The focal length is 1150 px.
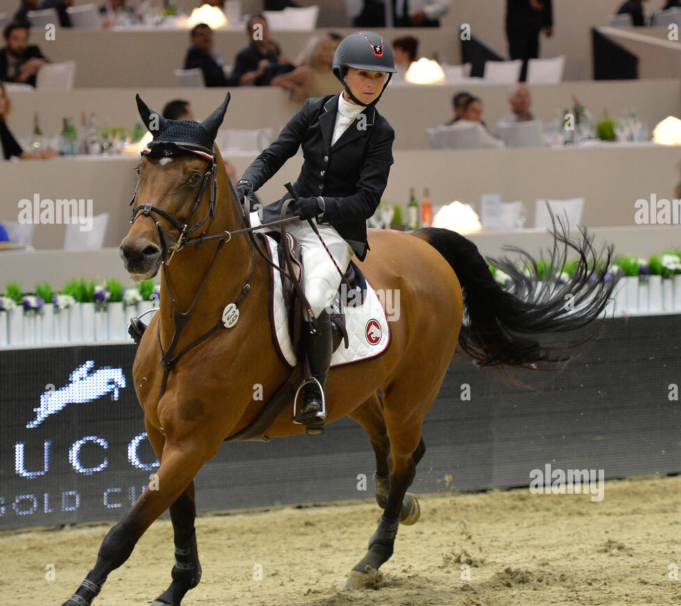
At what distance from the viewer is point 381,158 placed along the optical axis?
5.41 meters

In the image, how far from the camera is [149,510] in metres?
4.70

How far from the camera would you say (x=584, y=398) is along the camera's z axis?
8.40 meters

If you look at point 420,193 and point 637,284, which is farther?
point 420,193

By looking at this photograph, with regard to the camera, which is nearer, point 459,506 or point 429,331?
point 429,331

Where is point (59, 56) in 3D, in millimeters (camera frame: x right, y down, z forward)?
(-3503, -3074, 14514)

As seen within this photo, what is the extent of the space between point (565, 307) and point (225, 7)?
10689 millimetres

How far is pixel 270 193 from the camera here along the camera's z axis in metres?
10.9

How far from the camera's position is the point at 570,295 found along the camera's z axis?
277 inches

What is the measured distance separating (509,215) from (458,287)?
446 cm

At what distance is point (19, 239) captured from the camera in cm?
1000

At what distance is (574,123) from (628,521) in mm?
6600

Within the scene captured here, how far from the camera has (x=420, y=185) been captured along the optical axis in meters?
11.8

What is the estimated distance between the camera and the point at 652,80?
49.1ft

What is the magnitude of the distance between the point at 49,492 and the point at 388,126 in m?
3.40

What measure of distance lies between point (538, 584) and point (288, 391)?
1.78m

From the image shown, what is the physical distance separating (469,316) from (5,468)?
301 centimetres

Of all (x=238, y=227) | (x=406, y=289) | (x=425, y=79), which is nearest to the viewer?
(x=238, y=227)

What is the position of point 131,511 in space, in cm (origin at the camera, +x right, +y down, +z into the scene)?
(-85, 85, 467)

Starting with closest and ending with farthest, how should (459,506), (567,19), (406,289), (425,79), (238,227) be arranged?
1. (238,227)
2. (406,289)
3. (459,506)
4. (425,79)
5. (567,19)

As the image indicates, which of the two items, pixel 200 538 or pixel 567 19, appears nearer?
pixel 200 538

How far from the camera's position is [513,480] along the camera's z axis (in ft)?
27.3

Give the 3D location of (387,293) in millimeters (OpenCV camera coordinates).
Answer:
(246, -46, 5961)
